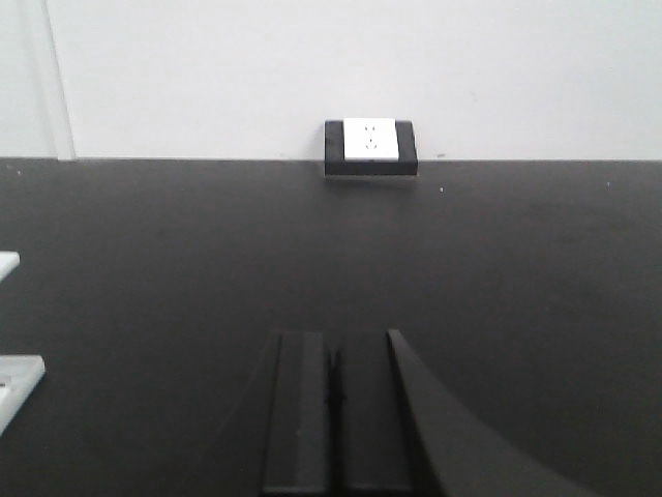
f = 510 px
From the lens, the point at (175, 293) is about 48.0 cm away.
The depth of the point at (363, 255) is 55.7 cm.
Looking at the point at (42, 382) and the point at (385, 466), the camera sits closer to the point at (385, 466).
Of the point at (149, 211) and the point at (495, 65), the one with the larger depth is the point at (495, 65).
